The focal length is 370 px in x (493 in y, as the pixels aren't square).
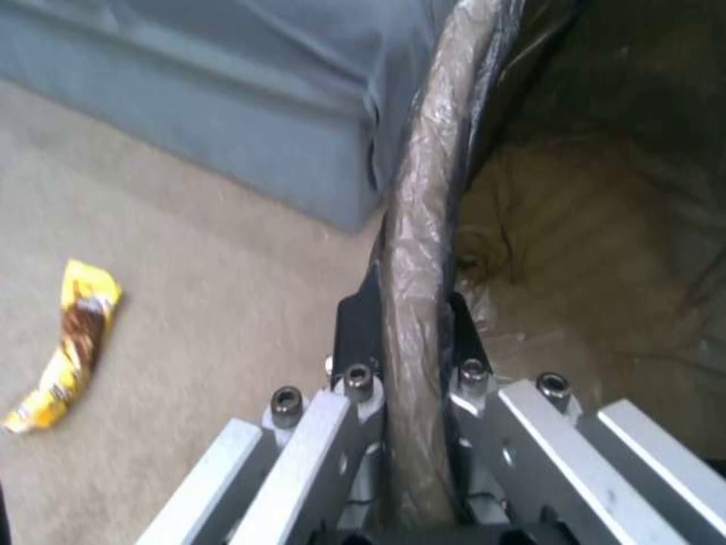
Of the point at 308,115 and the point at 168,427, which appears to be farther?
the point at 308,115

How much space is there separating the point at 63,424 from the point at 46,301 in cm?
18.5

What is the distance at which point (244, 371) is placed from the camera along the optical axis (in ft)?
1.72

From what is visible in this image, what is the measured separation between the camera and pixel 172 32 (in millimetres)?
591

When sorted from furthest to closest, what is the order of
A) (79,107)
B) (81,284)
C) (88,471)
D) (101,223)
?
(79,107)
(101,223)
(81,284)
(88,471)

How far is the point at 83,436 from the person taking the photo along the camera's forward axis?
450 millimetres

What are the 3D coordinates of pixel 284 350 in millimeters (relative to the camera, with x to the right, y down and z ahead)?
(-114, 79, 546)

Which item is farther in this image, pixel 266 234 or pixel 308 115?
pixel 266 234

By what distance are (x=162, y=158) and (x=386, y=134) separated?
546 millimetres

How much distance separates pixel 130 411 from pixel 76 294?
0.548ft

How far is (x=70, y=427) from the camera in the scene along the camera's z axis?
45.6 centimetres

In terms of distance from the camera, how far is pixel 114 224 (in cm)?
67.3

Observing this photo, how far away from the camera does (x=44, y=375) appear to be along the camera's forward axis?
0.47 meters

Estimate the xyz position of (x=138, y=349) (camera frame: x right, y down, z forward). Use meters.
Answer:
(-0.323, 0.077, 0.533)

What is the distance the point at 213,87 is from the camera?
0.63 meters

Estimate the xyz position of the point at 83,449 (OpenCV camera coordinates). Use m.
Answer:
(-0.334, 0.153, 0.441)

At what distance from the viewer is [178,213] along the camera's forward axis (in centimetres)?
70.2

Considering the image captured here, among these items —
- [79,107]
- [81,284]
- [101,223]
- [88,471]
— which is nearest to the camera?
[88,471]

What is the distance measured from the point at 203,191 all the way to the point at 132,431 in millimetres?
389

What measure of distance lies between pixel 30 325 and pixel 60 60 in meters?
0.52

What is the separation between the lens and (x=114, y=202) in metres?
0.71

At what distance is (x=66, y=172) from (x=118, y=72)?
0.611 feet

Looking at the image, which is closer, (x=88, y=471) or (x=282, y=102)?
(x=88, y=471)
